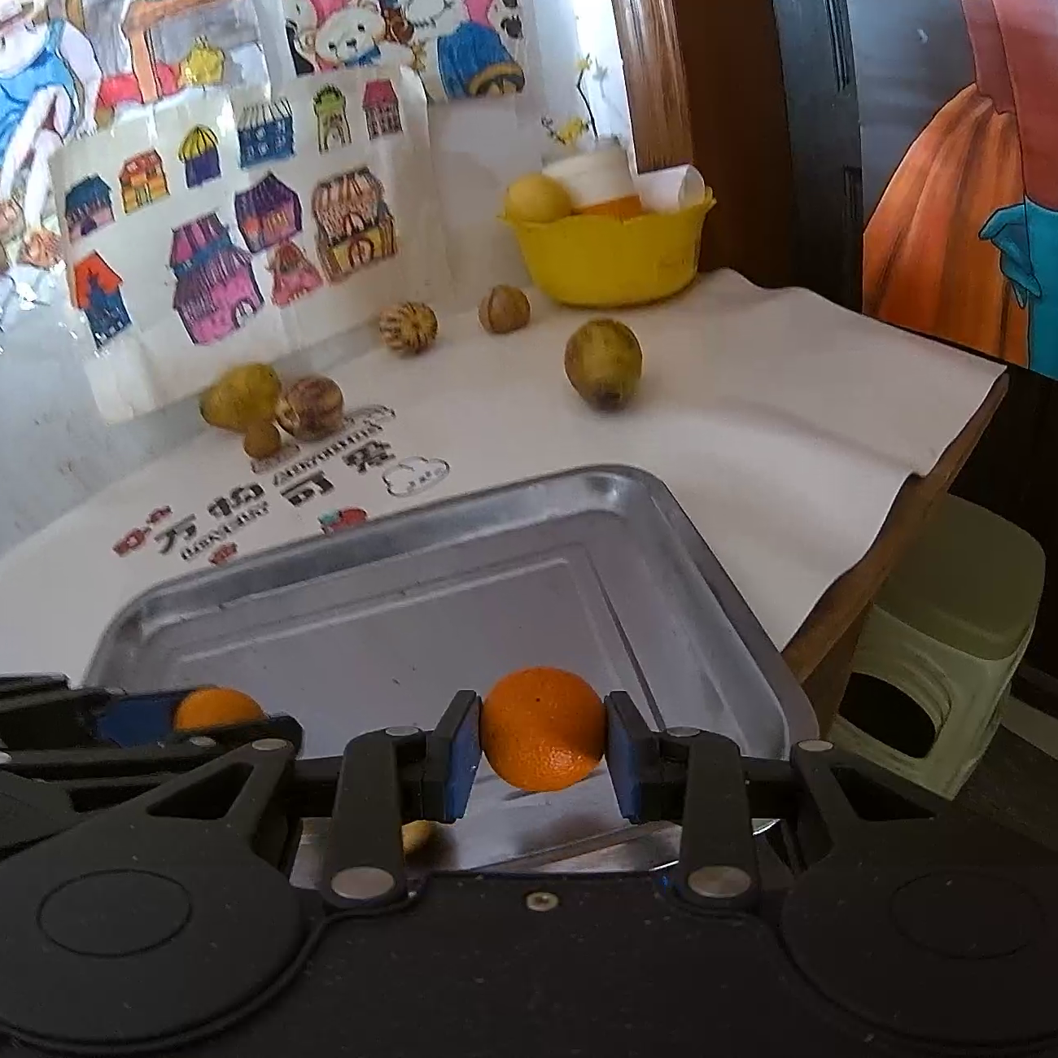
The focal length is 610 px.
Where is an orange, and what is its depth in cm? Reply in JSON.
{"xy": [542, 718], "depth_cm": 13.2}
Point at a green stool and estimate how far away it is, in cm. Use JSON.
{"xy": [949, 626], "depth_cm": 52.5}
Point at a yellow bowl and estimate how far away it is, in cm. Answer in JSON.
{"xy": [592, 262], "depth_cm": 48.9}
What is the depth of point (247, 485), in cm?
39.4
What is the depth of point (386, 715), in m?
0.226
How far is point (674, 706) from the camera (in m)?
0.205
